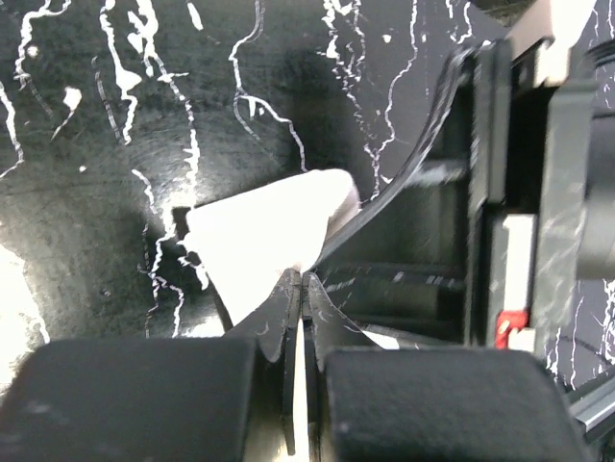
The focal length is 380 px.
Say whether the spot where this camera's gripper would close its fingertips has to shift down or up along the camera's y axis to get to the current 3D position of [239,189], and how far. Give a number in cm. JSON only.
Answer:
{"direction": "up", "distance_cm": 4.0}

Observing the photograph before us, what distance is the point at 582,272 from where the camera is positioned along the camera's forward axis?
11.9 centimetres

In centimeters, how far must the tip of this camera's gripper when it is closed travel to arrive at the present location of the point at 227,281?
4.3

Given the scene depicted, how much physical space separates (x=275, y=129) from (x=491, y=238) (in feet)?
0.358

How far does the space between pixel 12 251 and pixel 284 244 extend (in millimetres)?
105

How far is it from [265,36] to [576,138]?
13.3 centimetres

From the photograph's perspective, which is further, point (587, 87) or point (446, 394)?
point (587, 87)

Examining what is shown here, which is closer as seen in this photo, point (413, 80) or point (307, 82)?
point (307, 82)

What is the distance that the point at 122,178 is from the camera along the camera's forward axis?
149mm

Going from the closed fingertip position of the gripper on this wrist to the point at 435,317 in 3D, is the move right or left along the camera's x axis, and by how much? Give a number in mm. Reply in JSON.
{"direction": "right", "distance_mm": 50}

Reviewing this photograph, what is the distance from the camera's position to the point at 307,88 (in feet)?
0.600

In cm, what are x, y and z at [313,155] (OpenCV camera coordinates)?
(0.2, -4.0, 18.9)

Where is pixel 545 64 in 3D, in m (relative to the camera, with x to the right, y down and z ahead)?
(0.060, -0.043, 0.094)

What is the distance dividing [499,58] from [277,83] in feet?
0.325

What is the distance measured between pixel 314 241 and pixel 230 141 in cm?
5.9

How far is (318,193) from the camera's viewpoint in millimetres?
183

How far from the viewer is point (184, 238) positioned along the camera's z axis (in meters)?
0.163

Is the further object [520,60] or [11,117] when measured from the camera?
[11,117]

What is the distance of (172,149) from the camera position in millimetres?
157

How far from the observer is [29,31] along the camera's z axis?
0.130 metres

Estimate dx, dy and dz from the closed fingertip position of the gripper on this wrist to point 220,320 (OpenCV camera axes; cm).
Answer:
(-3.9, 2.1, 2.6)

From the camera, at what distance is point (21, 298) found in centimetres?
13.8

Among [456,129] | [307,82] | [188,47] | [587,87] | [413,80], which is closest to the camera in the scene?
[587,87]

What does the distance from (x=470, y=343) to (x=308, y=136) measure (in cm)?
11.8

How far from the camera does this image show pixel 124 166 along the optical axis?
0.149 metres

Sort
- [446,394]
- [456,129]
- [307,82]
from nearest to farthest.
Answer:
[446,394], [456,129], [307,82]

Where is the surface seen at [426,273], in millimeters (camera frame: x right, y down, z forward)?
(42, 14, 134)
